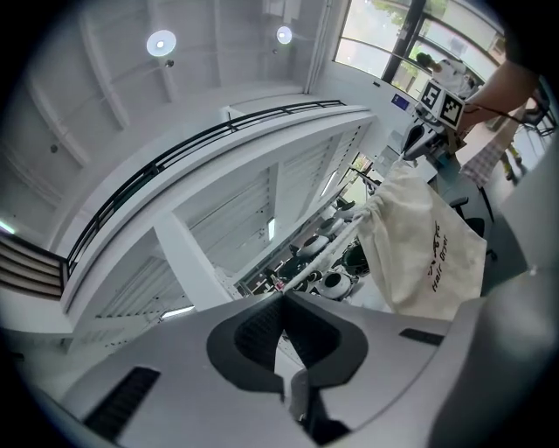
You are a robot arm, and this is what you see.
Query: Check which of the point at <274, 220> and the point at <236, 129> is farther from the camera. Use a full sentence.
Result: Comparing the point at <236, 129> and the point at <274, 220>, the more distant object is the point at <274, 220>.
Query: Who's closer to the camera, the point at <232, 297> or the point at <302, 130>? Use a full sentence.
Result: Comparing the point at <232, 297> with the point at <302, 130>, the nearer to the camera is the point at <232, 297>.
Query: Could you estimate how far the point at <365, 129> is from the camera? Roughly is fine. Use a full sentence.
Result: In this image, the depth of the point at <365, 129> is roughly 3.2m.
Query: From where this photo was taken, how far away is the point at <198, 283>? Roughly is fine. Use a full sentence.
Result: Seen from the camera, the point at <198, 283> lies at a depth of 0.8m.
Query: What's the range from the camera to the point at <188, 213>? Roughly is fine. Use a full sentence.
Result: The depth of the point at <188, 213> is 1.1m.
